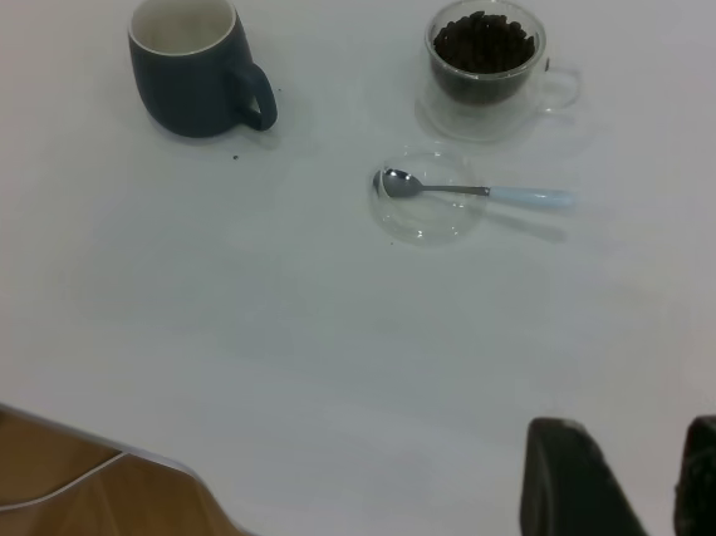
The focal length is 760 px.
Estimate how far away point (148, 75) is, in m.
0.565
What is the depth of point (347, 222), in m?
0.563
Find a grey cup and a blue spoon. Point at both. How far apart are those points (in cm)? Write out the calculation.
Grey cup: pixel (190, 62), depth ≈ 54.3 cm
Blue spoon: pixel (474, 188), depth ≈ 57.5 cm
Gap across the image ≈ 22.5 cm
Depth gap = 57.5 − 54.3 = 3.2 cm
Total distance = √(gap across the image² + depth gap²) = √(22.5² + 3.2²) = 22.7 cm
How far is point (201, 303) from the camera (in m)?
0.533
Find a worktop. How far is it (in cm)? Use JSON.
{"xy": [246, 333], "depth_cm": 52.0}
